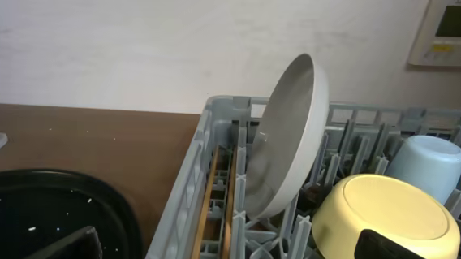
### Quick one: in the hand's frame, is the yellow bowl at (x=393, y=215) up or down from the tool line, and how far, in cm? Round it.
7 cm down

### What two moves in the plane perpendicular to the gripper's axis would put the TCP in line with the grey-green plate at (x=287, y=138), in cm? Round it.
7 cm right, 5 cm down

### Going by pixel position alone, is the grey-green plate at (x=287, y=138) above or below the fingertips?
above

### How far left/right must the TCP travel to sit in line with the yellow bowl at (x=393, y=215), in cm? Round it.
14 cm right

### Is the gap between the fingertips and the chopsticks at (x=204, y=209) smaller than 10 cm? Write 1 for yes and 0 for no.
0

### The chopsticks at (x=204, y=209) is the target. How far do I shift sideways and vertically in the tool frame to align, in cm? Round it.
3 cm left, 14 cm down

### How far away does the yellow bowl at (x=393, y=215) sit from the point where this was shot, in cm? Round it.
22 cm

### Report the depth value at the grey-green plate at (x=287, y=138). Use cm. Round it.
30 cm

